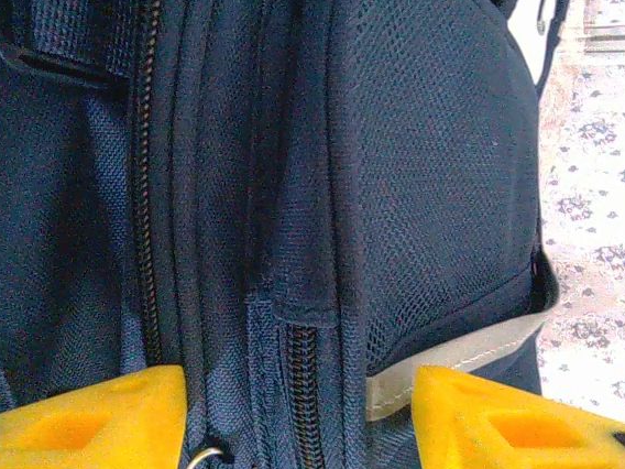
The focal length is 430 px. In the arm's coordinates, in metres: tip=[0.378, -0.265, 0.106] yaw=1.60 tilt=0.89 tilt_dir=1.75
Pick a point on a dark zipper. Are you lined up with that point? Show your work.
Dark zipper: at (305, 404)
Going straight down, the gripper lands at: (294, 386)
Error right in the image ≈ -0.006 m, after correcting for the viewing angle (in raw pixels, the point is right of the landing spot)
Error up in the image ≈ 0.004 m
Image right, in the arm's axes = (cos(yaw), sin(yaw)) = (cos(1.60), sin(1.60)) = (-0.029, 1.000)
Image up, in the arm's axes = (-sin(yaw), cos(yaw)) = (-1.000, -0.029)
Move = error right × image right + error up × image up = -0.006 × (-0.029, 1.000) + 0.004 × (-1.000, -0.029) = (-0.004, -0.006) m
Goal = tip + move = (0.378, -0.265) + (-0.004, -0.006) = (0.374, -0.271) m
Distance to move = √((-0.004)² + (-0.006)²) = 0.007 m
Lined up (within 0.02 m)? 0.007 < 0.02, so yes
